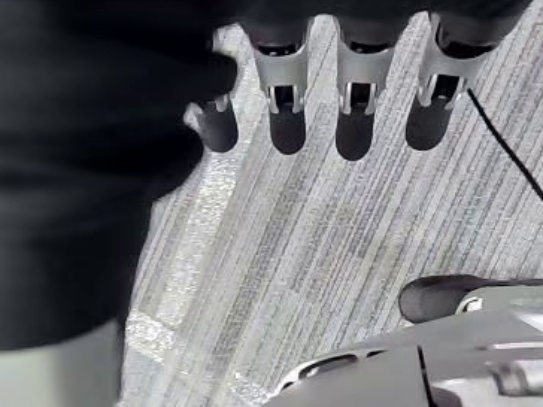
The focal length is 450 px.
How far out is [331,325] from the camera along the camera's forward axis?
0.60 m

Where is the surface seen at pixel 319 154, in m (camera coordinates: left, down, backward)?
(-0.069, -0.069, -0.640)

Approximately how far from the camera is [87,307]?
6.2 centimetres

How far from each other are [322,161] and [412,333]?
1.522 ft

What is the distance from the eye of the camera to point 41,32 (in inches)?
1.92

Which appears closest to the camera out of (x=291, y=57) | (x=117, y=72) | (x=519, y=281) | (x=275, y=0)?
(x=117, y=72)

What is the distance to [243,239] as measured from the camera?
0.66 meters

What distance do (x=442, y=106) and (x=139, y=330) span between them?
2.121 ft

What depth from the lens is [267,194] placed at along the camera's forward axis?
65.4cm

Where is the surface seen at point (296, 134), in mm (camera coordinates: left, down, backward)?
(-11, -29, -190)

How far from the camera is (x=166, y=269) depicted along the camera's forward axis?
27.33 inches

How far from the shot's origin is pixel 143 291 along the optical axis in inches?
27.73

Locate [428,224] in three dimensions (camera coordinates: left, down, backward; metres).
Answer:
(-0.205, 0.027, -0.584)

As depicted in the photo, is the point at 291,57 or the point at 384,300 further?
the point at 384,300

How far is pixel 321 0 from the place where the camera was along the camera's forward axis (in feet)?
0.28

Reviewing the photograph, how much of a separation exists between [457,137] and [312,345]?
0.33 meters

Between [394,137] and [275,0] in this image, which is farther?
[394,137]

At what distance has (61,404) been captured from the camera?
2.42 inches

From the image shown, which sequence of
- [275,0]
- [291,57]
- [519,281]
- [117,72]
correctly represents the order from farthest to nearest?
[519,281] → [291,57] → [275,0] → [117,72]

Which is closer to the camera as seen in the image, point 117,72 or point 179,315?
point 117,72

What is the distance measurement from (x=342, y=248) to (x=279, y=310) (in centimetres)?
12.4

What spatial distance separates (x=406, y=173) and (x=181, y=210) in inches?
13.27

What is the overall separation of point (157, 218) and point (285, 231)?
8.45 inches
